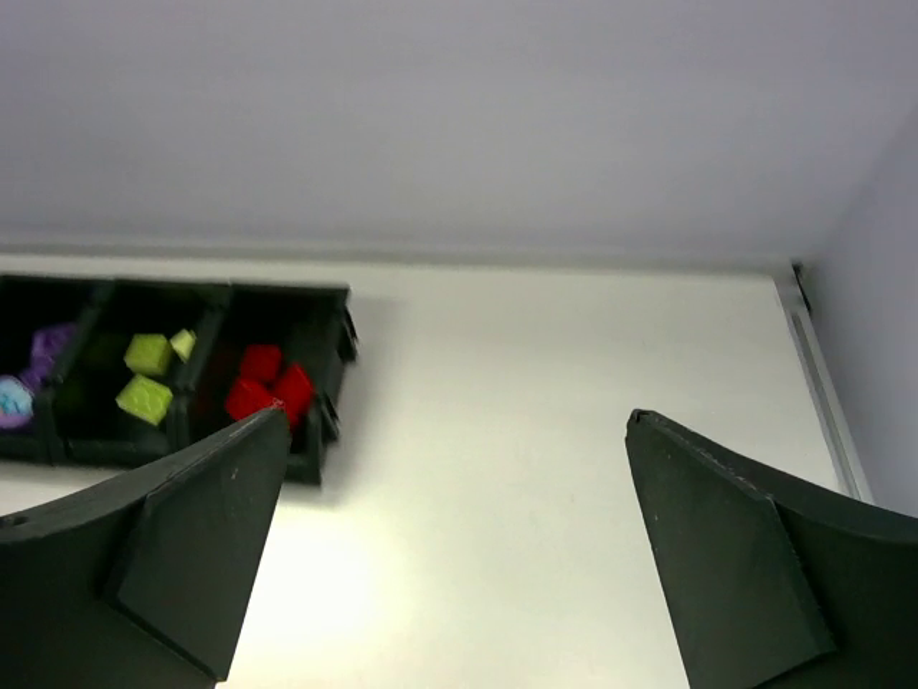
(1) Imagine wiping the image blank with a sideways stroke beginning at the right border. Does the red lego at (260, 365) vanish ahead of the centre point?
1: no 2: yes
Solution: 1
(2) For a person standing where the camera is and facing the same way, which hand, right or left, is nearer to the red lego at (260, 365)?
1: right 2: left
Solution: 2
